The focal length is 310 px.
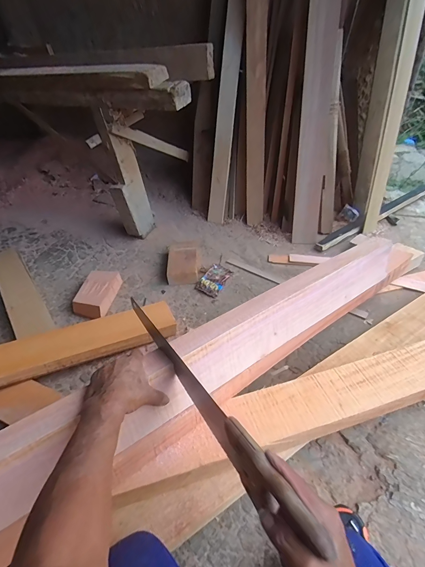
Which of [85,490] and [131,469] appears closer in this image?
[85,490]

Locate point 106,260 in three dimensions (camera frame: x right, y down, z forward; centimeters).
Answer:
(-49.2, -10.7, 141.9)

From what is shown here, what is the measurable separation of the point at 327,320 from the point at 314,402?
27.0cm

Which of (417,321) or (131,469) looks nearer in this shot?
(131,469)

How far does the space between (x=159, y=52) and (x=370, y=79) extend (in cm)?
91.9

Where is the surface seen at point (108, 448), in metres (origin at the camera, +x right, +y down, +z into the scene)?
(-0.127, 0.200, 0.373)

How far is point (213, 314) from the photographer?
1145 mm

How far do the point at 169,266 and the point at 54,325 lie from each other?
1.592ft

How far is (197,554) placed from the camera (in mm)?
650

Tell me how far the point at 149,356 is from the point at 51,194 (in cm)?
166.9

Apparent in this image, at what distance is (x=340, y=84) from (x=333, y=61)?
0.323 feet

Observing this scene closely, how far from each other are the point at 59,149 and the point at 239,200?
1.321 m

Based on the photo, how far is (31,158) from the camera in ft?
6.552

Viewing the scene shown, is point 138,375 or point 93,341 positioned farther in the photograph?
point 93,341

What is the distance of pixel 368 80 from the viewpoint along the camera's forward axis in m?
1.329

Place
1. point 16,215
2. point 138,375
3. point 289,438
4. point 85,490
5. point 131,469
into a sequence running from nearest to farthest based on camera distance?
point 85,490 → point 138,375 → point 131,469 → point 289,438 → point 16,215

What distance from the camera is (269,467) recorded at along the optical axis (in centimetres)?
35.6

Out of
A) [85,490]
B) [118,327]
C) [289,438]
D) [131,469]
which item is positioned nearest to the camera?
[85,490]

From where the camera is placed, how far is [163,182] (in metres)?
1.849

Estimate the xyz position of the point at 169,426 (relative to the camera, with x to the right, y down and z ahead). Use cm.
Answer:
(-8.3, 27.8, 59.7)

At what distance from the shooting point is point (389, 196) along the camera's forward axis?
1.688m

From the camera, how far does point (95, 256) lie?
4.739ft

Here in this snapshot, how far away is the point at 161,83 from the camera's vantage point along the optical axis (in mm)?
1038
